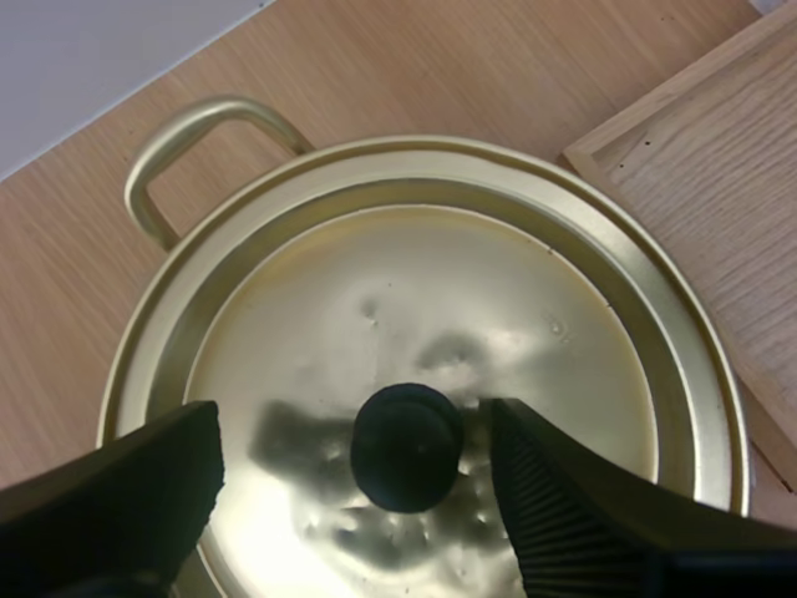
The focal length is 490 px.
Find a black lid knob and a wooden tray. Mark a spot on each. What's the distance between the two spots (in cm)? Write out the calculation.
Black lid knob: pixel (407, 426), depth ≈ 10.3 cm
Wooden tray: pixel (699, 158), depth ≈ 20.1 cm
Difference across the image ≈ 14.9 cm
Depth difference = 20.1 - 10.3 = 9.8 cm
Total distance = √(difference across the image² + depth difference²) = √(14.9² + 9.8²) = 17.8 cm
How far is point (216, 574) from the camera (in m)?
0.132
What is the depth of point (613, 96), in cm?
21.7
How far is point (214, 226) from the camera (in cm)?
14.0
